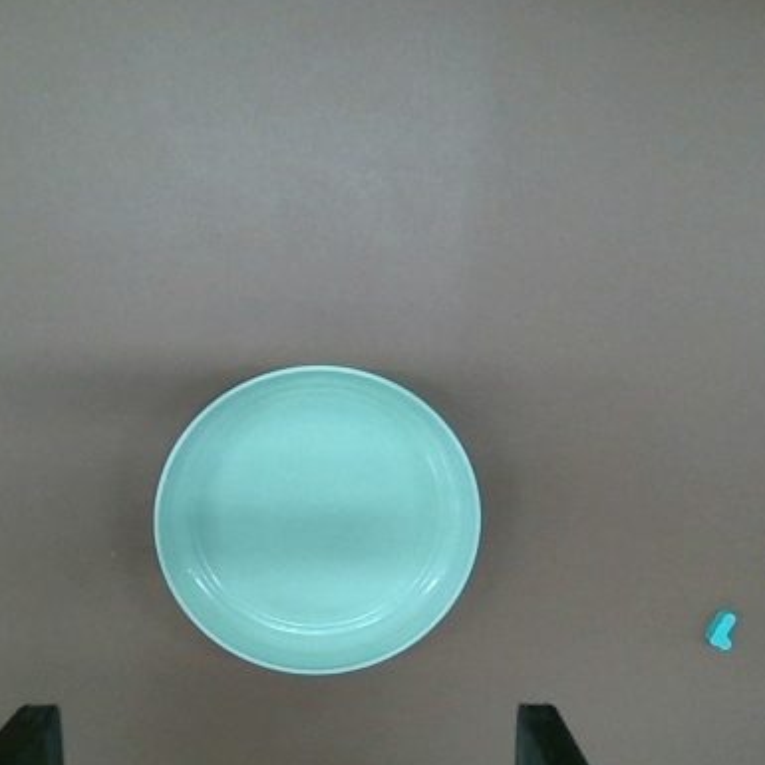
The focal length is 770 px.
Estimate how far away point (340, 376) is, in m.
0.452
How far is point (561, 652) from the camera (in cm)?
52.6
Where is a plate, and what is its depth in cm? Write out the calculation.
Position in the image: (318, 505)
Edges: (155, 519), (479, 519)
Apparent size = 479 - 155 = 324 px
Physical size ≈ 19.6 cm
Depth = focal length * physical size / apparent size = 770 * 19.6 / 324 = 46.6 cm
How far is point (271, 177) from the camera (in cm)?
44.7
